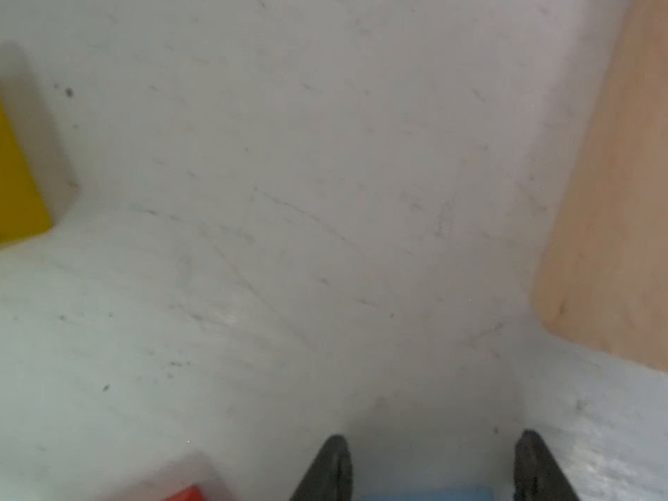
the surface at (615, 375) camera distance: 86 mm
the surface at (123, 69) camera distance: 91 mm
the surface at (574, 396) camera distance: 89 mm
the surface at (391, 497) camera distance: 101 mm
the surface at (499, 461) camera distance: 96 mm
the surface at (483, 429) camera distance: 95 mm
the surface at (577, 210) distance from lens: 73 mm
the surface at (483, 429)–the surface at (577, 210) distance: 46 mm
